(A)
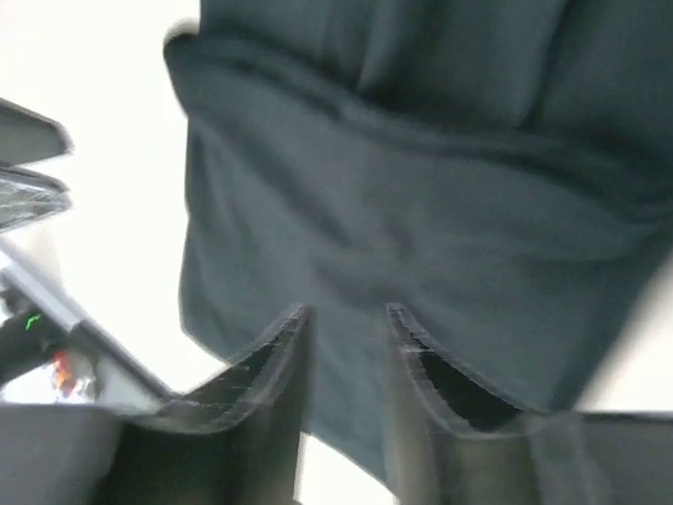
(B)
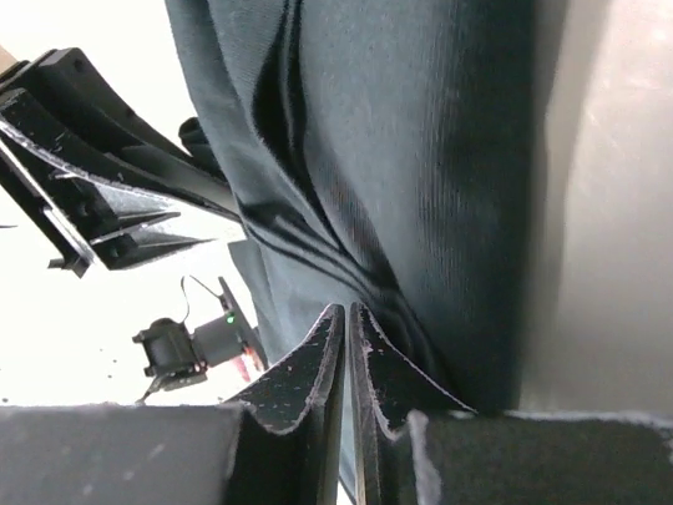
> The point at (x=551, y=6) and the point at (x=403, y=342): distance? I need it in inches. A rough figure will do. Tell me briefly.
Looks like 3 inches.
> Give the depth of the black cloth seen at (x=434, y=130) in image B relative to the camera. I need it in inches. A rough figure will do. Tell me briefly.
3 inches.
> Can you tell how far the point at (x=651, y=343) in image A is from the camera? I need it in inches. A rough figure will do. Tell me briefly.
Looks like 7 inches.
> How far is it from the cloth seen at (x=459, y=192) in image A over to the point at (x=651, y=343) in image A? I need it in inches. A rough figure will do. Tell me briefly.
Around 4 inches.
